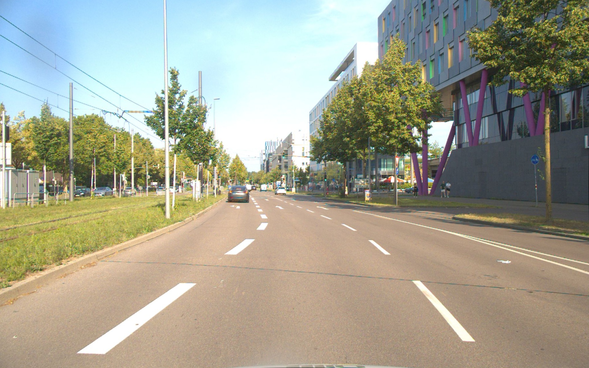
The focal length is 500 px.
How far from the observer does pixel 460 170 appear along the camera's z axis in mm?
52026

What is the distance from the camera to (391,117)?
36365mm

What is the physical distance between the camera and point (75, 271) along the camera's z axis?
802cm

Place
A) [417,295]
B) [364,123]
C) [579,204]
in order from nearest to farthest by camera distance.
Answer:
[417,295] → [579,204] → [364,123]

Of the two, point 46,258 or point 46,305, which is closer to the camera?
point 46,305

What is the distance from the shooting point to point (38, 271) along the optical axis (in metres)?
7.51

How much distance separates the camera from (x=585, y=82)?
63.8 feet

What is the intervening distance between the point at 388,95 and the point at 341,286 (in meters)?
30.5

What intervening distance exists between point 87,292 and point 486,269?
645 cm

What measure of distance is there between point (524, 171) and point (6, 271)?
3997 centimetres

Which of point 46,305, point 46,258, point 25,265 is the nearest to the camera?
point 46,305

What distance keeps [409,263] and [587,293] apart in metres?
2.99

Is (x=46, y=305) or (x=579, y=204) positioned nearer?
(x=46, y=305)

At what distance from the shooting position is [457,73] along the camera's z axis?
171 feet

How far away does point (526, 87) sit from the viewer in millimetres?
19525

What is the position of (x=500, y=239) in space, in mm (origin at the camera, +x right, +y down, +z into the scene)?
(5652, 1560, 13891)

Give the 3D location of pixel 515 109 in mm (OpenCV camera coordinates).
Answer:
(19558, -6137, 44816)

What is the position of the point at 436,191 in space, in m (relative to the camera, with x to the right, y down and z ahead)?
(16.17, 1.13, 58.60)

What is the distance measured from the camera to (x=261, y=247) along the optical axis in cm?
1121

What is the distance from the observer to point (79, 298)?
6.23 m

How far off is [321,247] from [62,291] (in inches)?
236

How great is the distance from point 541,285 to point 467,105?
154ft
